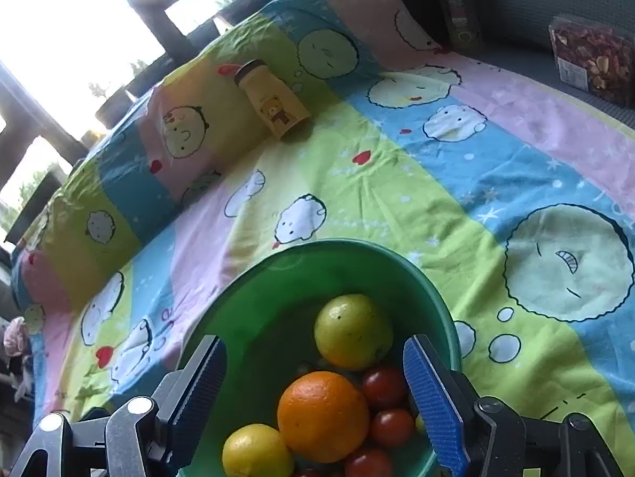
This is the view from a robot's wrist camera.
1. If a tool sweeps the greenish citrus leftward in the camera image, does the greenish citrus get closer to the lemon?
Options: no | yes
yes
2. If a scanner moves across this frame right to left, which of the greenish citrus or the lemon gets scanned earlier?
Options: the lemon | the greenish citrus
the greenish citrus
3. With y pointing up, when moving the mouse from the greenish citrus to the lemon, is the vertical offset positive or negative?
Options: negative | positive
negative
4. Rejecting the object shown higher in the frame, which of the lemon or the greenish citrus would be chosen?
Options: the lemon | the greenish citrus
the lemon
